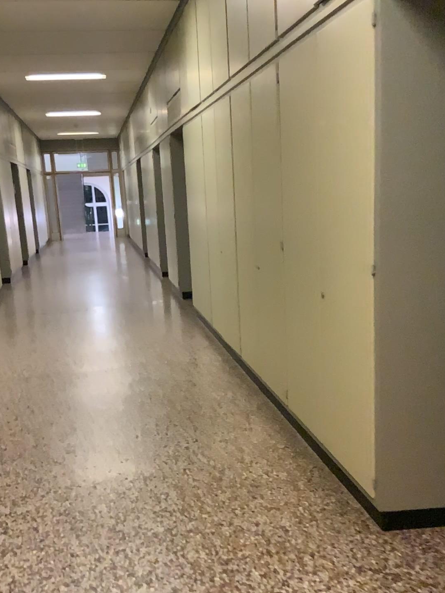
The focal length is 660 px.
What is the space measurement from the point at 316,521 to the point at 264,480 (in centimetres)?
48

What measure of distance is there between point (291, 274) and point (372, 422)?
122 cm

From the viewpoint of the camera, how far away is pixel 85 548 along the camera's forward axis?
2.82 metres

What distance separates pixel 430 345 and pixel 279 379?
1.62m

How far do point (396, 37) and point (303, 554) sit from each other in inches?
80.8

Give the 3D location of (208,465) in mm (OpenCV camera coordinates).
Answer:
(-76, 935, 3602)

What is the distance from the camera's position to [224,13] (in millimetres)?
4775

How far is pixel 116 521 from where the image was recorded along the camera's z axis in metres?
3.05

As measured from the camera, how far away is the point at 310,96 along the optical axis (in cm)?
319

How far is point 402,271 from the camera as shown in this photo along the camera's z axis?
264 cm

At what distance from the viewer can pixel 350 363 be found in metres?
2.91

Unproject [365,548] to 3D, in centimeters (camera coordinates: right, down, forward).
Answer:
(60, 105, 270)

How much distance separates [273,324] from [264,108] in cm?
132

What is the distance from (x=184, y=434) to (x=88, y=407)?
920 mm

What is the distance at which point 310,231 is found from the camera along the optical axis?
3.35 m

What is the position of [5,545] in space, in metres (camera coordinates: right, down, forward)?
(-0.96, 1.11, 2.88)

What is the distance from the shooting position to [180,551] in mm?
2760

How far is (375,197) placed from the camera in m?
2.56
